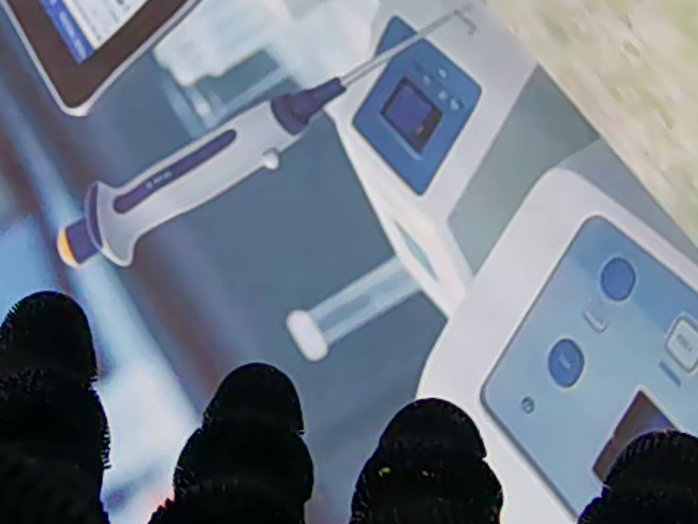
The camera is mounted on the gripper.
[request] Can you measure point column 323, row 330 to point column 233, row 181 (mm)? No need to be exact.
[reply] 153
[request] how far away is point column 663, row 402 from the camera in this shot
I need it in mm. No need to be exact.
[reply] 615
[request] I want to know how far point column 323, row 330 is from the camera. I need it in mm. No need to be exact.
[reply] 656
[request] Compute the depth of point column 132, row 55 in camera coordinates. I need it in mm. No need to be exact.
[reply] 737
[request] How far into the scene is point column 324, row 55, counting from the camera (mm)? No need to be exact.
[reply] 711
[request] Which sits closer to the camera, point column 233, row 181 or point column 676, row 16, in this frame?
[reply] point column 676, row 16
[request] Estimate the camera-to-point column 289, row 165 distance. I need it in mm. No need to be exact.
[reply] 694
